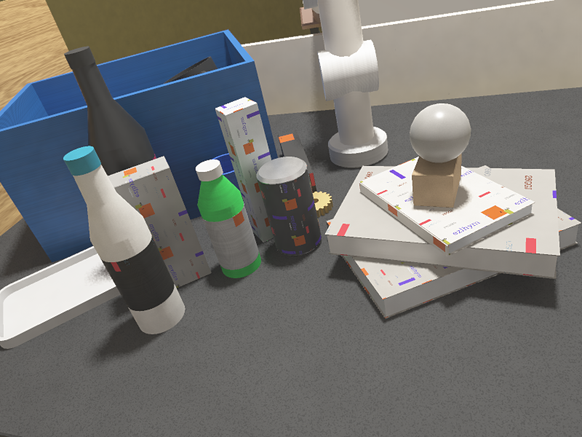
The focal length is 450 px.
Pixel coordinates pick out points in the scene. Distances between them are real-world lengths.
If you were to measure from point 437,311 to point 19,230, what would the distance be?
0.767 metres

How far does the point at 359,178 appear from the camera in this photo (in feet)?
2.067

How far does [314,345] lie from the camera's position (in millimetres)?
483

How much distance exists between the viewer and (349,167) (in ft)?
2.575

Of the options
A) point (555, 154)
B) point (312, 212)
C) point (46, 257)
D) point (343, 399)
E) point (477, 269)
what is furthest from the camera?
point (46, 257)

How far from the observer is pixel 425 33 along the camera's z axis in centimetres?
96.2

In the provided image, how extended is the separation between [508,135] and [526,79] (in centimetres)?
28.0

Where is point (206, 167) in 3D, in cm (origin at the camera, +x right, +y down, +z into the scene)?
(-10.1, -6.0, 53.5)

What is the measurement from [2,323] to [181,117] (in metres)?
0.377

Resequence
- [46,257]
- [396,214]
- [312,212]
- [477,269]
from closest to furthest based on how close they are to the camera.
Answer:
[477,269] → [396,214] → [312,212] → [46,257]

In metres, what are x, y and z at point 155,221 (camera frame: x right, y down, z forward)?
(-0.167, 0.004, 0.554)

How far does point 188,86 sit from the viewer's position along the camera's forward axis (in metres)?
0.645

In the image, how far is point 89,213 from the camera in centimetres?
46.9

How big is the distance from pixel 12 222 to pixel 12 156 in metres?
0.437

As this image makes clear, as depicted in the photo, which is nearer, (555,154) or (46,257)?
(555,154)

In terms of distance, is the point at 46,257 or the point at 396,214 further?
the point at 46,257

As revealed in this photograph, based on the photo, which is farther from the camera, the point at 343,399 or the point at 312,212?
the point at 312,212

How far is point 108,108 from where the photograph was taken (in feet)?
1.833

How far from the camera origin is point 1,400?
50.8 cm

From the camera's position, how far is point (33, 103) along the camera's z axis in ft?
2.735

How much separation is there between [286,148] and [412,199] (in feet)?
1.055

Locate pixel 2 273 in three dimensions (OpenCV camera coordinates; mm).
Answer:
(-471, 90, 734)

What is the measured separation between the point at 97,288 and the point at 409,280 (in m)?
0.435
